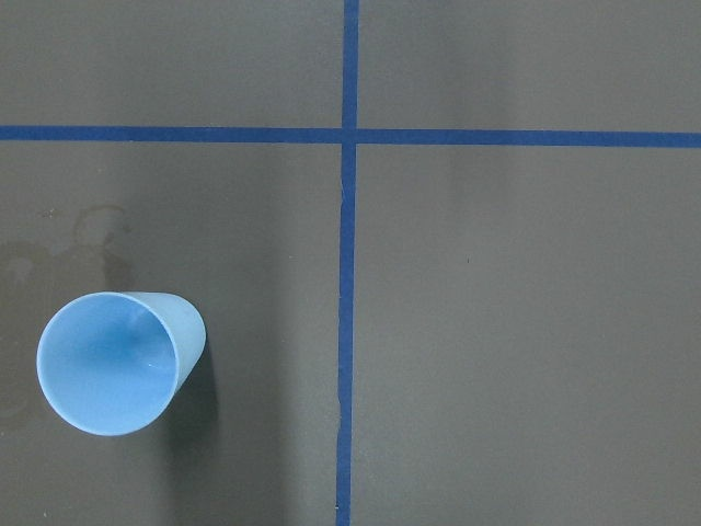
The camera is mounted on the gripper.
> So how far away from us is point (13,284) in this picture (mm)? No need to be exact.
351 mm.
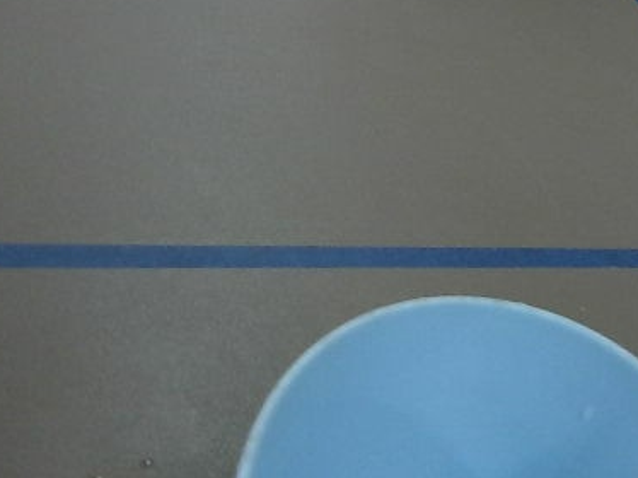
> So how far away from us is point (311,454) in this picture (mm)? No need to be exact.
148 mm.
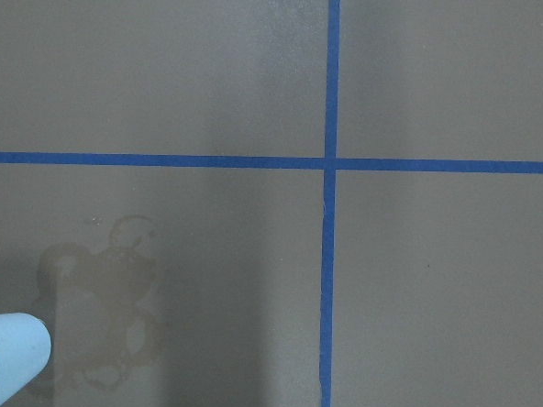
> So how far away from us is point (117,49) in this picture (mm)? No need to be exact.
375 mm.
